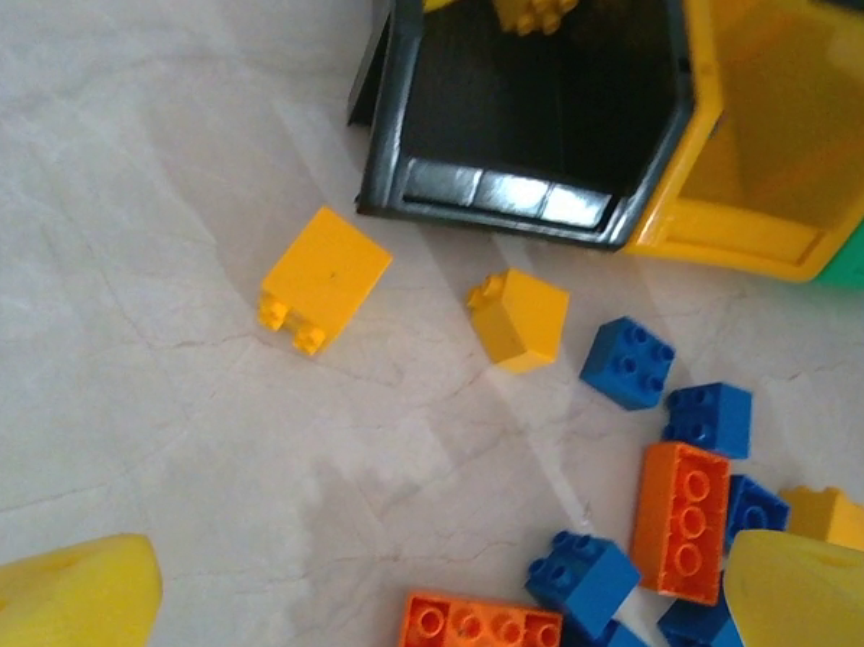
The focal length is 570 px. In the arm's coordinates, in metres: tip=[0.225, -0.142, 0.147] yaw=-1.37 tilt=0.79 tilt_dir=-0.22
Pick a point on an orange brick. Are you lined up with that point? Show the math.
Orange brick: at (480, 646)
Going straight down, the gripper lands at: (305, 525)
Offset right in the image: about 0.061 m
Offset up in the image: about -0.043 m
Image right, in the arm's axes = (cos(yaw), sin(yaw)) = (cos(-1.37), sin(-1.37)) = (0.199, -0.980)
Image up, in the arm's axes = (-sin(yaw), cos(yaw)) = (0.980, 0.199)
Move = offset right * image right + offset up * image up = 0.061 * (0.199, -0.980) + (-0.043) * (0.980, 0.199) = (-0.030, -0.068) m
Goal = tip + move = (0.225, -0.142) + (-0.030, -0.068) = (0.195, -0.210) m
Distance to move = sqrt((-0.030)^2 + (-0.068)^2) = 0.074 m
Lined up (within 0.02 m)? 0.074 >= 0.02, so no
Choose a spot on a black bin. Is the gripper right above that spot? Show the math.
Black bin: at (487, 187)
Going straight down, the gripper lands at: (305, 525)
Offset right in the image: about 0.058 m
Offset up in the image: about 0.127 m
Image right, in the arm's axes = (cos(yaw), sin(yaw)) = (cos(-1.37), sin(-1.37)) = (0.199, -0.980)
Image up, in the arm's axes = (-sin(yaw), cos(yaw)) = (0.980, 0.199)
Move = offset right * image right + offset up * image up = 0.058 * (0.199, -0.980) + 0.127 * (0.980, 0.199) = (0.136, -0.032) m
Goal = tip + move = (0.225, -0.142) + (0.136, -0.032) = (0.361, -0.174) m
Distance to move = sqrt(0.136^2 + (-0.032)^2) = 0.140 m
Lined up (within 0.02 m)? 0.140 >= 0.02, so no
